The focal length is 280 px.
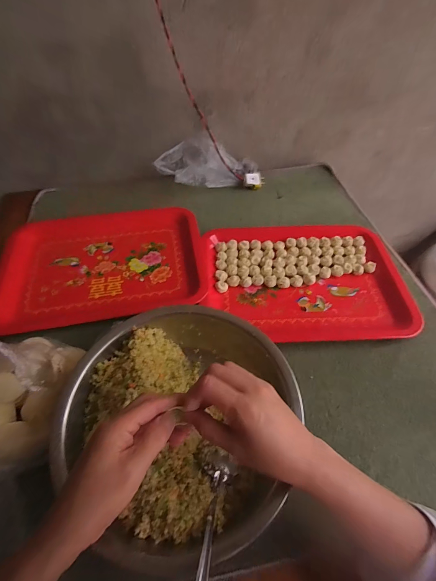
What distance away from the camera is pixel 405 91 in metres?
0.71

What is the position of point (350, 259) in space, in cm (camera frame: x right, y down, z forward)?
(25.9, -6.0, 55.4)

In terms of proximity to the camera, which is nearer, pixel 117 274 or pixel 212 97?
pixel 117 274

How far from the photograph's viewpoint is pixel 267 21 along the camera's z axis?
56.3cm

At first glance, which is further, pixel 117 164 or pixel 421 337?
pixel 117 164

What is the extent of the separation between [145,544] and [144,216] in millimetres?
559

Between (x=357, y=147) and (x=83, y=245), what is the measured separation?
74.8 cm

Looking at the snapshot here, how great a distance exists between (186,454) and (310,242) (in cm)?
45.2

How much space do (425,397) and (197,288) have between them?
39.0cm

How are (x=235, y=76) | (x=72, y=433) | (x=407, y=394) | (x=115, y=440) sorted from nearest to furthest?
(x=115, y=440) → (x=72, y=433) → (x=407, y=394) → (x=235, y=76)

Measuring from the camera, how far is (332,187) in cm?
72.8

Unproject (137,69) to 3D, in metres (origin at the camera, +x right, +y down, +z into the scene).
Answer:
(-0.161, -0.440, 0.584)

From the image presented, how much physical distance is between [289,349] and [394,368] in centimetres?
16.5

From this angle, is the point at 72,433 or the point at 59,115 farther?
the point at 59,115

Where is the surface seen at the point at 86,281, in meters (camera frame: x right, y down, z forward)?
(-0.246, -0.016, 0.539)

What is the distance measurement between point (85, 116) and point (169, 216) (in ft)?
0.86

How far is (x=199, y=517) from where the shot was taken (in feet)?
0.92

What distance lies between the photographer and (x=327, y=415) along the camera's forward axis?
39.6 centimetres

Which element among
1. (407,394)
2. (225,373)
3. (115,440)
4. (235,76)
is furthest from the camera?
(235,76)

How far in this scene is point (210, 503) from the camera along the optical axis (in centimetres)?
28.6

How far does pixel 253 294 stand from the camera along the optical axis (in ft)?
1.72

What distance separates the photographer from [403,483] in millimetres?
346

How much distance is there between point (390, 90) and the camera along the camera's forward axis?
69.9cm
